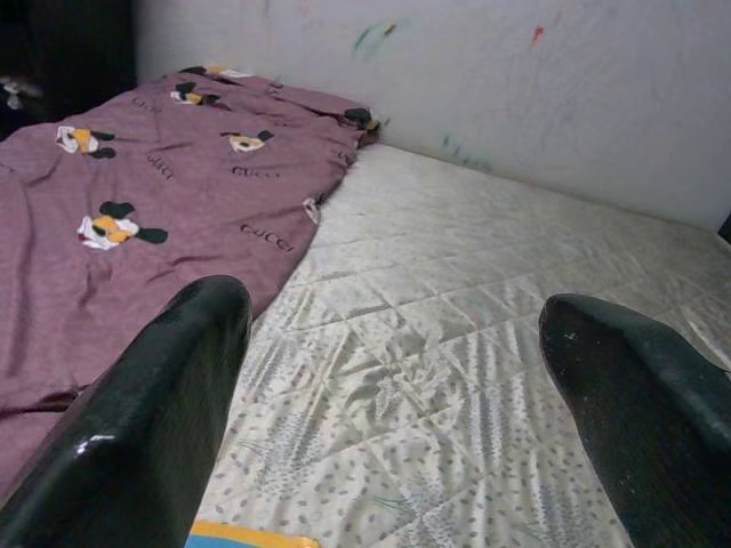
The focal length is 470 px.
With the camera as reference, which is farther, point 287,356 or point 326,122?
point 326,122

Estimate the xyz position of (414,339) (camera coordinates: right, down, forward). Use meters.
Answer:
(0.068, 0.097, 0.688)

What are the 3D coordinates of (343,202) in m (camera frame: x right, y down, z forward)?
(-0.054, -0.157, 1.013)

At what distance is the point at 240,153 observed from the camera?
41.08 inches

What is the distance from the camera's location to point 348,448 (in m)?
0.512

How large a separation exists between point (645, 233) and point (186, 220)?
1.169 metres

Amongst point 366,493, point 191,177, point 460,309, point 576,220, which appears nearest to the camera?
point 366,493

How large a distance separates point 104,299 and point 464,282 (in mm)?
576

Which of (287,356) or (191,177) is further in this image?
(191,177)

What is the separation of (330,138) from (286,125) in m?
0.126

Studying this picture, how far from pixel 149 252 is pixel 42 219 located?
181 mm

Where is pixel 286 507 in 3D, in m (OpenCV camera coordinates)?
(-0.079, 0.225, 0.444)

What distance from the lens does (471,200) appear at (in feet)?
3.890

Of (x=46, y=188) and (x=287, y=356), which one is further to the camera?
(x=46, y=188)

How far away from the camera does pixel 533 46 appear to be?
123.9cm

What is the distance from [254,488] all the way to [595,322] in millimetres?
448

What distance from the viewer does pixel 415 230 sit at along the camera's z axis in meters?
0.977

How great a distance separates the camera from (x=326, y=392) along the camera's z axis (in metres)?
0.571

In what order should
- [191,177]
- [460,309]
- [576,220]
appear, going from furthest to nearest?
[576,220]
[191,177]
[460,309]

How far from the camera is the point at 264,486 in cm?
45.7

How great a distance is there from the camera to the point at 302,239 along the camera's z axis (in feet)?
2.724

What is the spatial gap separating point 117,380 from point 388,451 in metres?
0.495

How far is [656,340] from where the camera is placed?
7.3 cm
